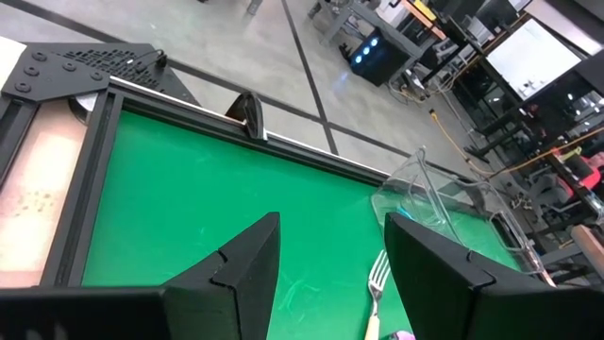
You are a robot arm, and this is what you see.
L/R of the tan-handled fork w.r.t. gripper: right
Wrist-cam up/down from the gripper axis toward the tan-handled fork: down
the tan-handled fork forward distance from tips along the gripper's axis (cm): 22.8
